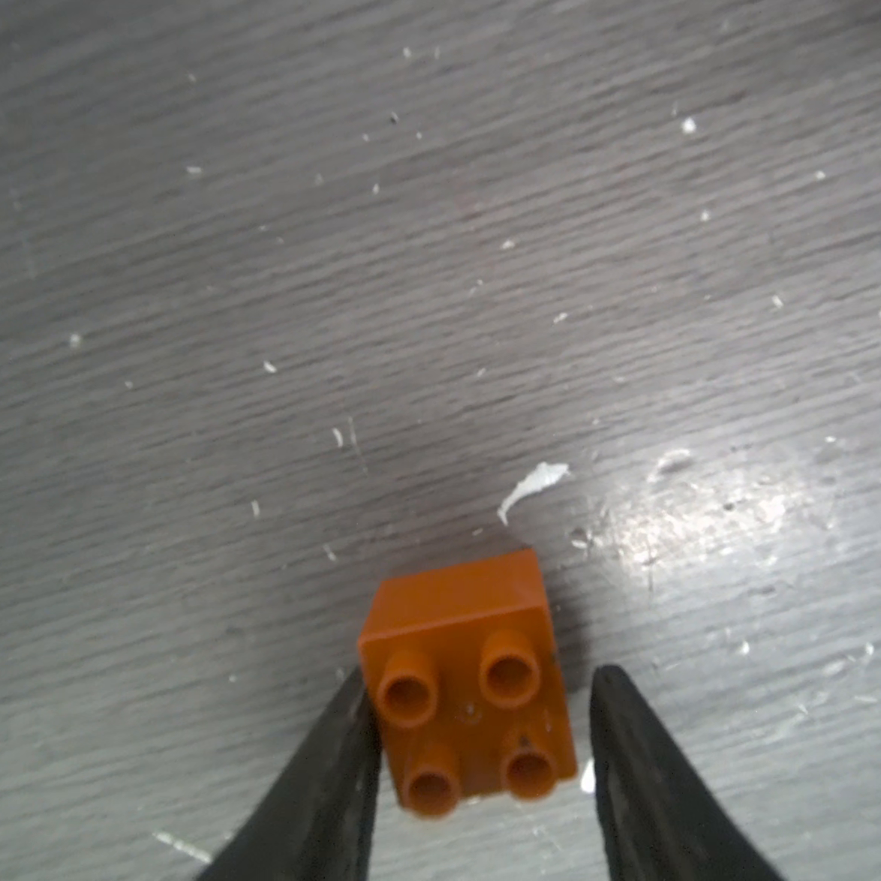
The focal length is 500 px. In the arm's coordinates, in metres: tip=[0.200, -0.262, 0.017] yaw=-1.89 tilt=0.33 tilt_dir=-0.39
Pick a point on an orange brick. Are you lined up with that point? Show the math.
Orange brick: pixel (458, 595)
Going straight down, the gripper lands at: (477, 698)
Offset right in the picture ~ -0.003 m
Offset up in the picture ~ 0.023 m
Picture right, in the arm's axes = (cos(yaw), sin(yaw)) = (cos(-1.89), sin(-1.89)) = (-0.314, -0.949)
Picture up, in the arm's axes = (-sin(yaw), cos(yaw)) = (0.949, -0.314)
Move = offset right * picture right + offset up * picture up = -0.003 * (-0.314, -0.949) + 0.023 * (0.949, -0.314) = (0.023, -0.004) m
New position = tip + move = (0.200, -0.262) + (0.023, -0.004) = (0.223, -0.266) m
Distance to move = sqrt(0.023**2 + (-0.004)**2) = 0.023 m
Lined up (within 0.02 m)? 0.023 >= 0.02, so no
